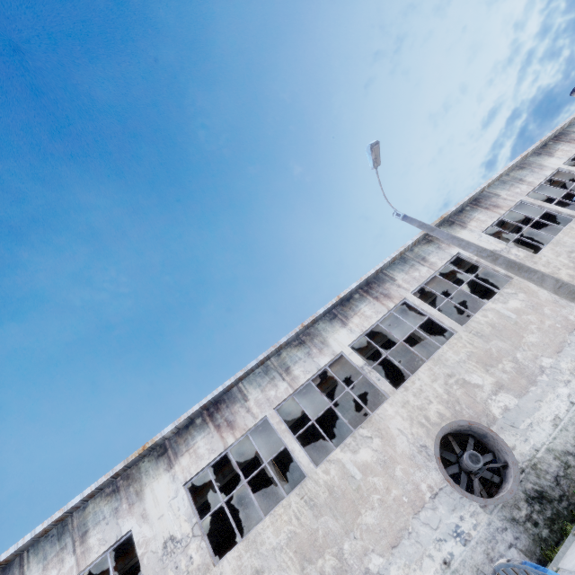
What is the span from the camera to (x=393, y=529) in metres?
8.49

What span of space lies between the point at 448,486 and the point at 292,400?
9601mm

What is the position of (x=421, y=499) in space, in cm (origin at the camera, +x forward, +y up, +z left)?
(880, -650, -411)

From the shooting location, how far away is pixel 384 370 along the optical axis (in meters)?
24.3

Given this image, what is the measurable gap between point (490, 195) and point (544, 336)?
9.60m

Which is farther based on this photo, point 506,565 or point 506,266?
point 506,266

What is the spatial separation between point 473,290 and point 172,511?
31.6m

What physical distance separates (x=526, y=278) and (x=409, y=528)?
798cm

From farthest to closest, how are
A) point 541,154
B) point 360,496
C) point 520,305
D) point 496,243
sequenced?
point 541,154
point 496,243
point 520,305
point 360,496

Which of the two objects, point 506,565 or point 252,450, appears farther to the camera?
point 252,450

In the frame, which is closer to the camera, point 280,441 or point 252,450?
point 252,450

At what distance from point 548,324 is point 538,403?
11.5 feet

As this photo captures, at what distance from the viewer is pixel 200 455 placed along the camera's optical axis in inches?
428

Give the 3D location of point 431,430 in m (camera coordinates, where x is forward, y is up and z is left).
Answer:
(9.91, -4.94, -4.97)

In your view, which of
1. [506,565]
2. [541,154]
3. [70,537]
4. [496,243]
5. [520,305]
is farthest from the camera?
[541,154]

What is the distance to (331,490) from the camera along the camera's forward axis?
938cm

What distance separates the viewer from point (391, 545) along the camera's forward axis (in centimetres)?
828

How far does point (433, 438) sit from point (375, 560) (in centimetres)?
391

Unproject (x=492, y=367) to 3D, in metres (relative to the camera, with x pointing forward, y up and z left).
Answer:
(10.85, -3.00, -7.75)

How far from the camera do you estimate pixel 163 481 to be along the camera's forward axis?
1057 cm

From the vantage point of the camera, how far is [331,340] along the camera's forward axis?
12.9m

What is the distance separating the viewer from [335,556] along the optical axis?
837 centimetres

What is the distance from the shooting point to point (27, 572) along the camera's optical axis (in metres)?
9.59
